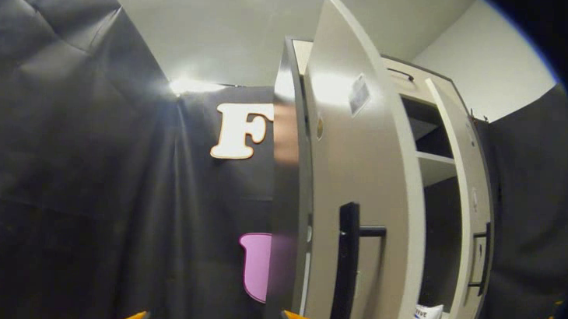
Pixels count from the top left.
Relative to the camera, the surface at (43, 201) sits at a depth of 11 inches.
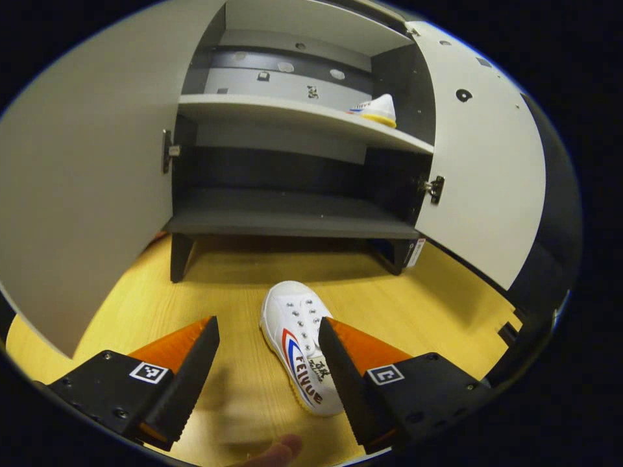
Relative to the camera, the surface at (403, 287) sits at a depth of 16 inches.
